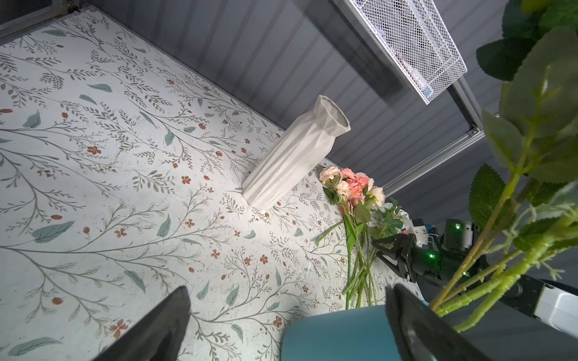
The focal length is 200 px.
sideways and up-down gripper shift to the blue vase near [348, 335]: right by 7.2 cm / down by 17.4 cm
fingertip plane to the blue vase near [348, 335]: 7.6 cm
lateral correction for the white vase near [303, 146]: right
end effector to the white vase near [303, 146] axial: 25.4 cm
